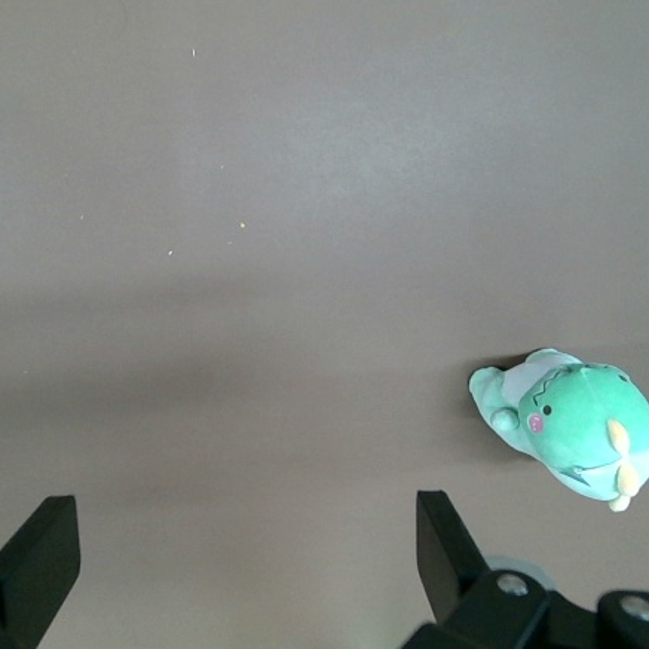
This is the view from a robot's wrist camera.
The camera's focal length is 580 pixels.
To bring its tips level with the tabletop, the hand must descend 18 in.
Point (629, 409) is 7 in above the tabletop.
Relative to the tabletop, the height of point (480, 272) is 0 in.
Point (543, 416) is 6 in above the tabletop.
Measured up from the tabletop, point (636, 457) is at 7 in.
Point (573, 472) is 7 in above the tabletop.
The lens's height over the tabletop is 24 in.
